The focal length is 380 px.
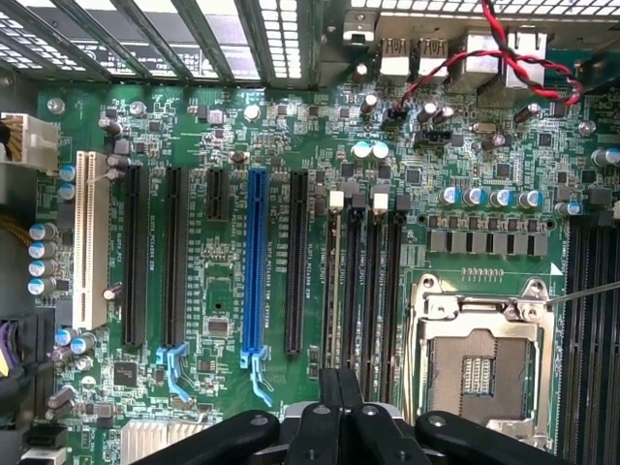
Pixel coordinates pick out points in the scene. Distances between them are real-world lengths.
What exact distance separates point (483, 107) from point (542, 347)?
128mm

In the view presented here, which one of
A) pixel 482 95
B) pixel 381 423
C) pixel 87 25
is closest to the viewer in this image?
pixel 381 423

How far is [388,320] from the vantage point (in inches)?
7.68

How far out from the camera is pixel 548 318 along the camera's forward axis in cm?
19.5

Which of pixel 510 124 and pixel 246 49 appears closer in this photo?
pixel 246 49

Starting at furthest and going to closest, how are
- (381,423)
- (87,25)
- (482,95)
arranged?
(482,95)
(87,25)
(381,423)

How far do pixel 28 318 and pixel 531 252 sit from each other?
0.811 feet

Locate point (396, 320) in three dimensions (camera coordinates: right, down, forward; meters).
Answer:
(0.045, 0.043, 0.196)

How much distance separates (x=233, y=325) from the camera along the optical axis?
19.7 cm

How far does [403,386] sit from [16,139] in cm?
21.8

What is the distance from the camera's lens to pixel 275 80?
0.611 ft

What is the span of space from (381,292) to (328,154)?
0.248ft

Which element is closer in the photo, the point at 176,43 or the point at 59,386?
the point at 176,43

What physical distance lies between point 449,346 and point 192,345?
13.3cm

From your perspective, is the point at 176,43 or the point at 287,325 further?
the point at 287,325

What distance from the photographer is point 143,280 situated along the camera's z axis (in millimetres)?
194

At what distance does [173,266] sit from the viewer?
0.188 metres

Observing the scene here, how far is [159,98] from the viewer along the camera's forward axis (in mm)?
194

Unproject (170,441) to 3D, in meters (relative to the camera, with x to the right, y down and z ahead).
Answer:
(-0.071, 0.104, 0.192)

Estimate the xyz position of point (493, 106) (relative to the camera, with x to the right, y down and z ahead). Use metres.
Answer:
(0.094, -0.067, 0.194)

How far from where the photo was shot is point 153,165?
0.641 feet

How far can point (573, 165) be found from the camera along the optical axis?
0.641 ft

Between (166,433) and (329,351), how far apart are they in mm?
93
